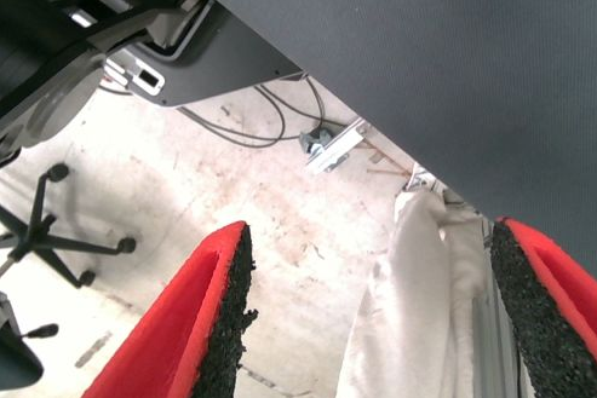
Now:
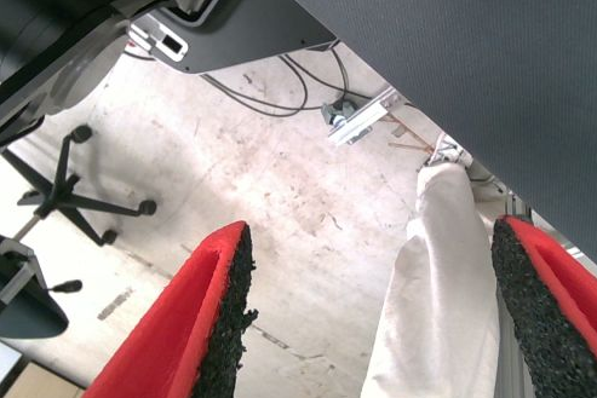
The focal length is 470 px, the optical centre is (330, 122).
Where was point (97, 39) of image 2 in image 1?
[73, 72]
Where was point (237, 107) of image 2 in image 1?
[216, 139]
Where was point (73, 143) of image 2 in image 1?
[49, 182]
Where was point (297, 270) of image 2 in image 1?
[281, 303]
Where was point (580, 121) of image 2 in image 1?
[503, 124]
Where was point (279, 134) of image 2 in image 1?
[258, 165]
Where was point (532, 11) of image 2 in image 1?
[450, 29]
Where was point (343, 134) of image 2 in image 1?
[321, 162]
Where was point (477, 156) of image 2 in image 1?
[419, 160]
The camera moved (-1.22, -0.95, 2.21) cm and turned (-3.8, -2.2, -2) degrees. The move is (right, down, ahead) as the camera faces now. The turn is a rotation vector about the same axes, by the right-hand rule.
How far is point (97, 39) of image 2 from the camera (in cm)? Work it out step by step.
Match in image 1: (73, 72)
Lens distortion: small
With the camera's turn undone = (73, 72) rotated by (3.8, 2.2, 2) degrees = (96, 33)
Disparity in y = 33 − 39 = -6 px, too small to triangulate
Depth by eye ≈ 43.5 cm
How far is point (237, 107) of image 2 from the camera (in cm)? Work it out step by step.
Match in image 1: (216, 139)
Lens distortion: small
With the camera's turn undone = (216, 139) rotated by (3.8, 2.2, 2) degrees = (235, 104)
Disparity in y = 104 − 107 = -3 px, too small to triangulate
Depth by eye ≈ 157.7 cm
